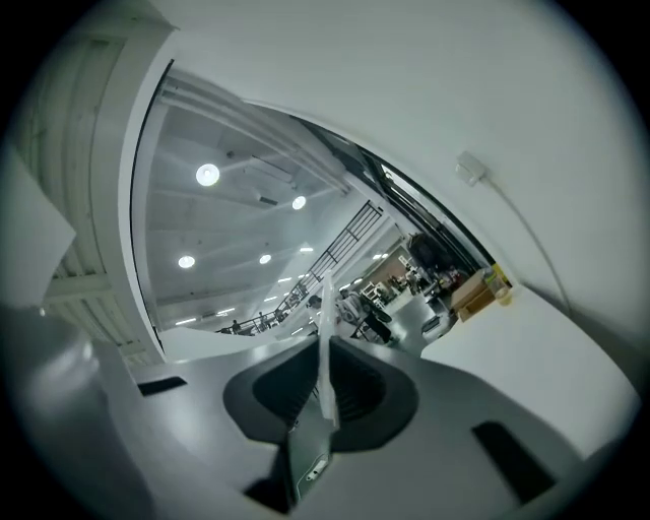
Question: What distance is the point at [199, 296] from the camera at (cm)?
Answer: 598.1 cm

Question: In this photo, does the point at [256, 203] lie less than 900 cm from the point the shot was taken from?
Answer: yes

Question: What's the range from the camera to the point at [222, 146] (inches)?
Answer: 111.8 in

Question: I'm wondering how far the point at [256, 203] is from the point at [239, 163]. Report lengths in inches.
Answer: 59.2 in

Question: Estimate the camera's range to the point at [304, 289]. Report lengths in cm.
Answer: 745.9 cm

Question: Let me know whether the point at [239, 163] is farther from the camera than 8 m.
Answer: no

